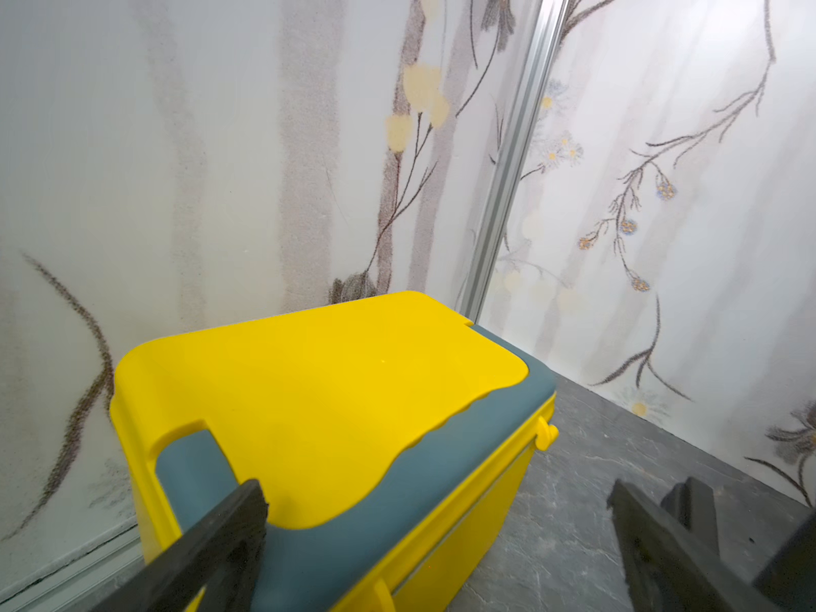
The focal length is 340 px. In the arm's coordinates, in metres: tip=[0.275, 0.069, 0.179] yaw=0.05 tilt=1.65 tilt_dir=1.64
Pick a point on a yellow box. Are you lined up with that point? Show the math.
Yellow box: pixel (380, 413)
Spot straight below the gripper: (419, 554)
Offset right in the picture ~ -0.020 m
Offset up in the picture ~ 0.055 m
Picture right, in the arm's axes = (cos(yaw), sin(yaw)) = (cos(0.05), sin(0.05)) = (0.999, 0.050)
Picture up, in the arm's axes = (-sin(yaw), cos(yaw)) = (-0.050, 0.999)
Move = offset right * picture right + offset up * picture up = -0.020 * (0.999, 0.050) + 0.055 * (-0.050, 0.999) = (-0.023, 0.054) m
Goal = tip + move = (0.275, 0.069) + (-0.023, 0.054) = (0.252, 0.123) m
Length of the move = sqrt((-0.023)**2 + 0.054**2) = 0.059 m
Lined up (within 0.02 m)? 0.059 >= 0.02, so no
